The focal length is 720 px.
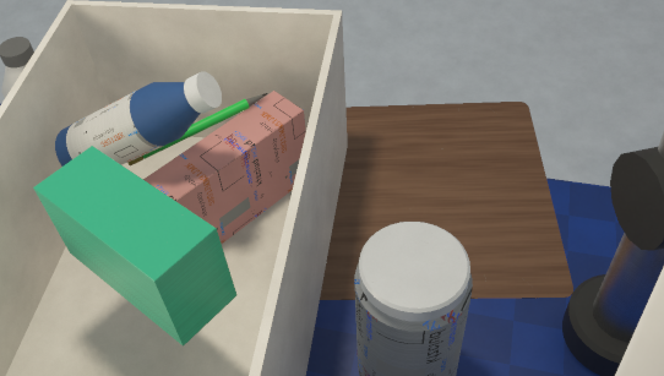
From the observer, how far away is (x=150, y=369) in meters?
0.598

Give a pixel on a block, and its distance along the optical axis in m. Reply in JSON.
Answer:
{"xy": [140, 243], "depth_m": 0.465}

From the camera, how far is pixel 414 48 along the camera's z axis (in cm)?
212.5

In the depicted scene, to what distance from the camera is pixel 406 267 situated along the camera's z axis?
478mm

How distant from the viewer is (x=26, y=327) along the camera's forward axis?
0.626m

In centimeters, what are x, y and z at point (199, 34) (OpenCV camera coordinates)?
(-12.4, -14.3, 66.7)

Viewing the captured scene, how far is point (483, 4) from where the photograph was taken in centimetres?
224.7

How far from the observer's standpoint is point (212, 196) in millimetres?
630

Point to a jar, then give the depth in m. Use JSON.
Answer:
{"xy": [411, 314], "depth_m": 0.460}

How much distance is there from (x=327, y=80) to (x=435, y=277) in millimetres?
195

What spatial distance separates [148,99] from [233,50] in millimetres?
140

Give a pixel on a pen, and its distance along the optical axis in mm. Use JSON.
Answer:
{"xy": [206, 124], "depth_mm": 649}

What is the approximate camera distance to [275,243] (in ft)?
2.226

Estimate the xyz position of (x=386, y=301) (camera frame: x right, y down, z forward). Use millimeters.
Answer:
(35, 73, 462)

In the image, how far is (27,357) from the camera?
0.610 meters

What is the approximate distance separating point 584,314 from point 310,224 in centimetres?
23.1
